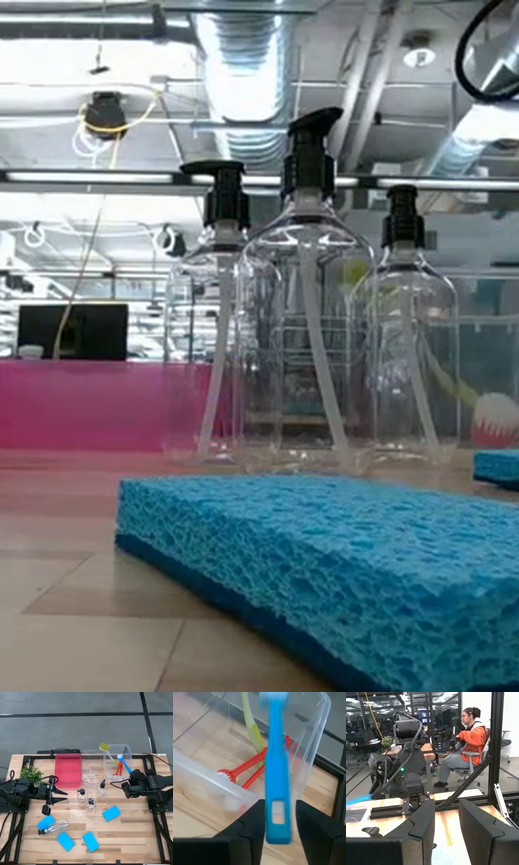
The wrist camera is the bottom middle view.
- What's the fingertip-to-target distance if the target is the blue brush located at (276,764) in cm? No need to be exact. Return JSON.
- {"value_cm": 3}
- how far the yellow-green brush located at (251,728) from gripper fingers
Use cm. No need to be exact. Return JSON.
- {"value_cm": 21}
